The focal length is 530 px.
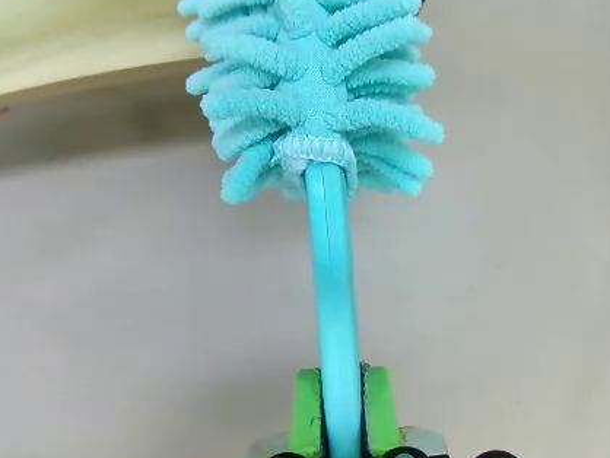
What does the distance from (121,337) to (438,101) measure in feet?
0.99

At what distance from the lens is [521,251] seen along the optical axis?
1.292 feet

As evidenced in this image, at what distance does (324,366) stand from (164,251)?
0.902 ft

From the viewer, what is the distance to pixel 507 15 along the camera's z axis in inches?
16.66

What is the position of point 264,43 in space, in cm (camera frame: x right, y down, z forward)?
(-1.0, -4.6, 12.5)

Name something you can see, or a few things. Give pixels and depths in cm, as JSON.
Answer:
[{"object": "teal duster handle", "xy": [327, 282], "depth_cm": 12.3}]

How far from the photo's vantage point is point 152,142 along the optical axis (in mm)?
383

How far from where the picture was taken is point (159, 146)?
1.257 feet

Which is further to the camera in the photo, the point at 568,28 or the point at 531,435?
the point at 568,28

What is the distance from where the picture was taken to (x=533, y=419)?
0.38 meters

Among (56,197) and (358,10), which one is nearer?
(358,10)

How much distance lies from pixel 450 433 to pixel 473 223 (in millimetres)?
162

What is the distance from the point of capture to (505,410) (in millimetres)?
376

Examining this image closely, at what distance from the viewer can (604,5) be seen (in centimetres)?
43.7

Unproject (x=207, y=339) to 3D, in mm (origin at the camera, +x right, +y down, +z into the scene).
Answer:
(-69, 78, 367)

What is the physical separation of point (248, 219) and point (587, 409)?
12.50 inches

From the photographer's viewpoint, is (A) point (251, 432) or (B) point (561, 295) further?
(B) point (561, 295)

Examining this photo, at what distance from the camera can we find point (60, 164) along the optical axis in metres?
0.38
